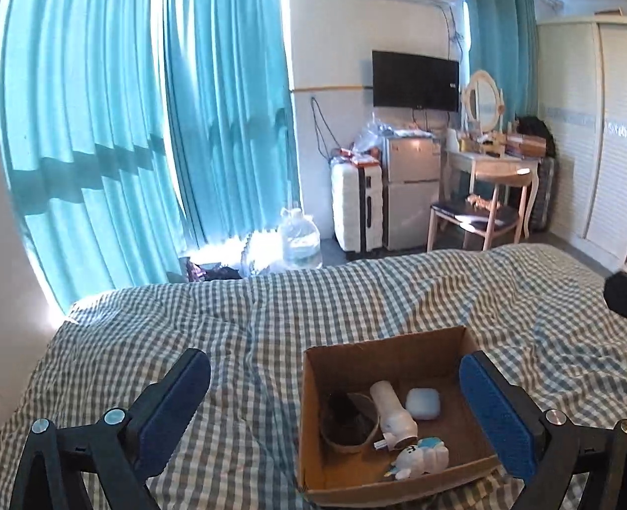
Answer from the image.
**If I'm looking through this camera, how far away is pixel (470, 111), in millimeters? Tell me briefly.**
Pixel (470, 111) sits 2030 millimeters from the camera.

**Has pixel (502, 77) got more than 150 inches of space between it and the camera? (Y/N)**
N

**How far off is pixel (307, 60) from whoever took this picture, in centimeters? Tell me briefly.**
In this image, the depth of pixel (307, 60) is roughly 185.9 centimeters.

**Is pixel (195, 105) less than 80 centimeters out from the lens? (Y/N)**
N

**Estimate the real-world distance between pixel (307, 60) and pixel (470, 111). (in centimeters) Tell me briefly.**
A string stretched from pixel (307, 60) to pixel (470, 111) would measure 133.0 centimeters.

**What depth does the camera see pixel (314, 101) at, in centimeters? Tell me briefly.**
The camera sees pixel (314, 101) at a depth of 200.0 centimeters.

